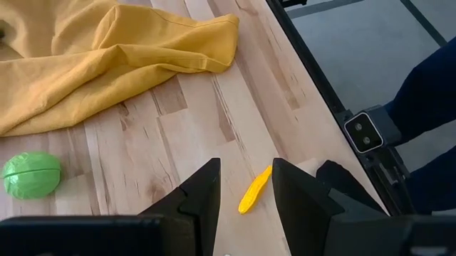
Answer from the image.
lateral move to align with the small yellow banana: right: 1.7 centimeters
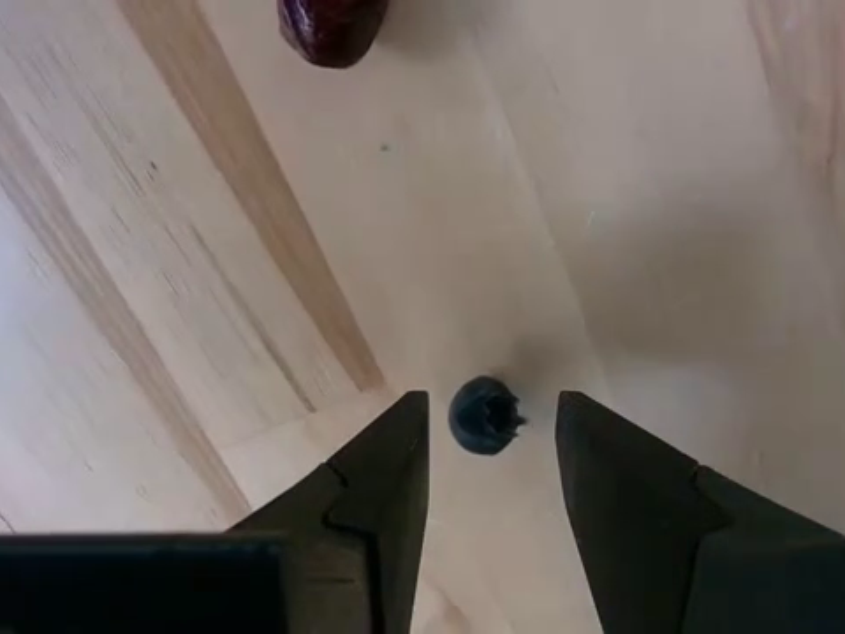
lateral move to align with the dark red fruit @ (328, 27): left: 3.0 centimeters
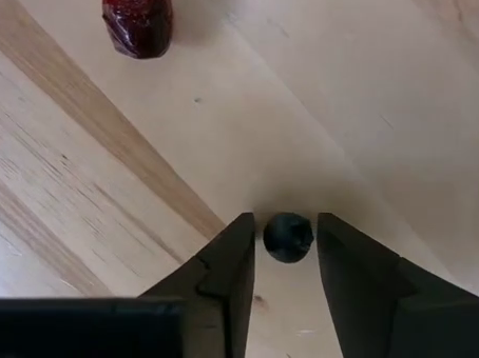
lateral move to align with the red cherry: left: 4.2 centimeters
